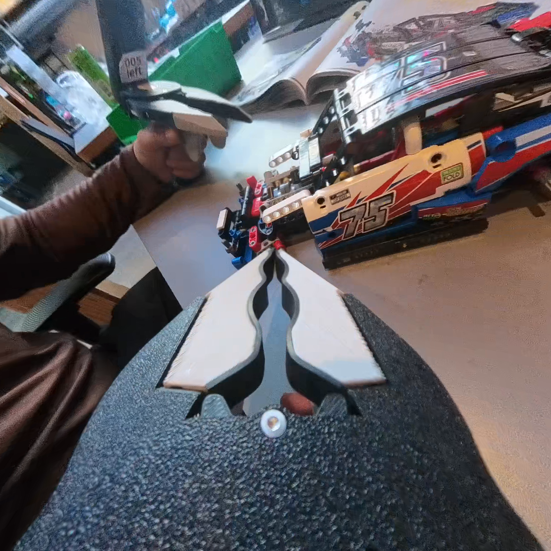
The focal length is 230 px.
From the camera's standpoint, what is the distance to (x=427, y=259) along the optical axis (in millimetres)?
146

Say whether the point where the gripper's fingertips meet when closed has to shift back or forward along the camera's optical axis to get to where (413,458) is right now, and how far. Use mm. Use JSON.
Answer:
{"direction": "back", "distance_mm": 106}

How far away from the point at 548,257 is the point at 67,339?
471 millimetres

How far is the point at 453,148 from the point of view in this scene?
0.120 m

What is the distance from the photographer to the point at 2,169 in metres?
4.556

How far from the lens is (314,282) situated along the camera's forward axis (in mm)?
105

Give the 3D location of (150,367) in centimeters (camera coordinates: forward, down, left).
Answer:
(6.8, 2.7, 3.6)

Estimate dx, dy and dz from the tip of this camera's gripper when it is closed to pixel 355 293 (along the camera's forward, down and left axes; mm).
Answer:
(3, 26, -54)

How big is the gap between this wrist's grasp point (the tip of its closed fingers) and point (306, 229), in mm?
62

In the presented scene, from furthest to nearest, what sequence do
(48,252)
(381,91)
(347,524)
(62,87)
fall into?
(62,87) → (48,252) → (381,91) → (347,524)

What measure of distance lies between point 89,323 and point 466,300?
61.2 centimetres

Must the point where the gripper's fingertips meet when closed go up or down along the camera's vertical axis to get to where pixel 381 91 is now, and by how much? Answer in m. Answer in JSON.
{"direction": "up", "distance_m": 0.095}

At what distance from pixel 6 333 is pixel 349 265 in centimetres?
37.8

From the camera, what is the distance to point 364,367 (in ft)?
0.224

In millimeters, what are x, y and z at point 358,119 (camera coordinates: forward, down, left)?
(135, -91, -48)

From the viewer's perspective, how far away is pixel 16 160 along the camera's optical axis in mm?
4826

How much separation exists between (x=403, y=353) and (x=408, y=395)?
1.4cm

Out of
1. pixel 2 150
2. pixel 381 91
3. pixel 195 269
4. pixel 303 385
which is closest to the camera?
pixel 303 385

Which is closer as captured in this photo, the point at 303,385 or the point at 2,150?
the point at 303,385

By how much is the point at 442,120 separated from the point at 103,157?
89.6cm

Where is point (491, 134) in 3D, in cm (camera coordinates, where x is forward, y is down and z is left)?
(11.4, -6.9, -10.6)

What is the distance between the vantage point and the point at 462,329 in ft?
0.391

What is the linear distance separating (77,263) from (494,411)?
51.0 cm

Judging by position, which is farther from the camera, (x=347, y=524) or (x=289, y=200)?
(x=289, y=200)

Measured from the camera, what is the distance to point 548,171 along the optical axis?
120 millimetres

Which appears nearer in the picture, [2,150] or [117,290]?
[117,290]

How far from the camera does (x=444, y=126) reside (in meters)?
0.125
